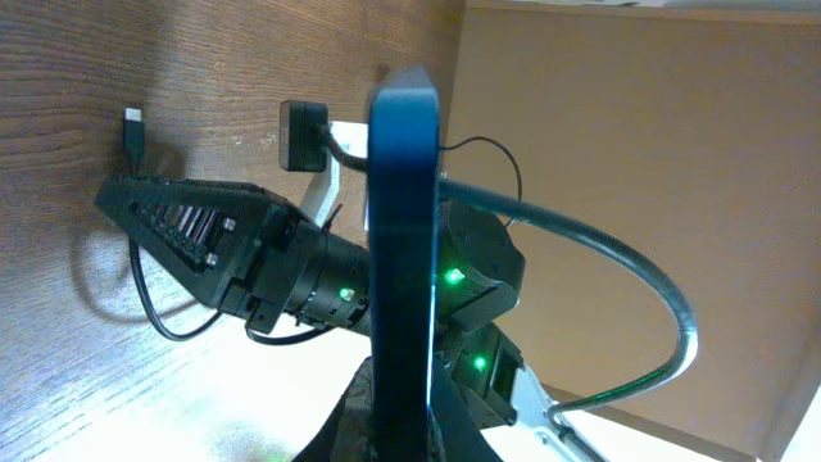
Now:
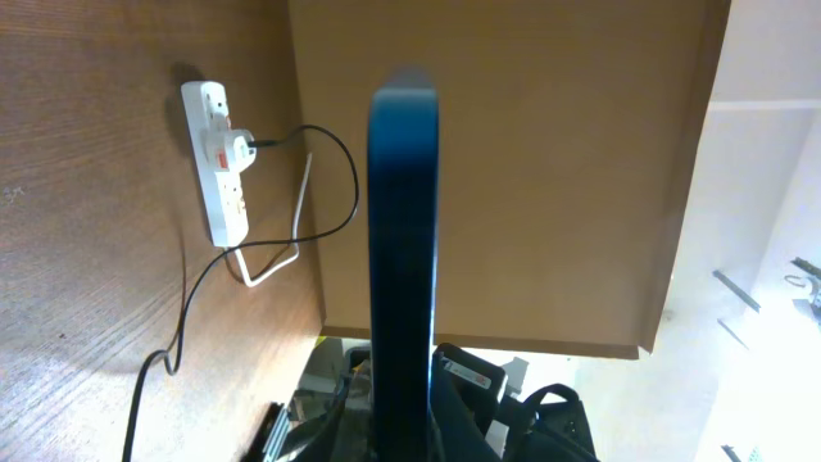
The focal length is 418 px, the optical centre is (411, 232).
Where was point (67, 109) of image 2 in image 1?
[314, 82]
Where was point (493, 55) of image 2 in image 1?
[653, 110]
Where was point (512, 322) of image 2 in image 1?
[608, 385]
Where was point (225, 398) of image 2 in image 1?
[336, 369]
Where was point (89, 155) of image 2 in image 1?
hidden
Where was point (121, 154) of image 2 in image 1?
hidden
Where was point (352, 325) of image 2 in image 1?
hidden
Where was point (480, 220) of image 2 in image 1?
[600, 269]
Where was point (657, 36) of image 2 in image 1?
out of view
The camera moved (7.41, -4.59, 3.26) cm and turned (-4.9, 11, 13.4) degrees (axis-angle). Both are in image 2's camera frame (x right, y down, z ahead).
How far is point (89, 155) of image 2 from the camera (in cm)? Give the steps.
Same point in image 1: hidden, so can't triangulate
Depth ~ 35.5 cm
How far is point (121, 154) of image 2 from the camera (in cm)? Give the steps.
Same point in image 1: hidden, so can't triangulate
Depth ~ 39.0 cm
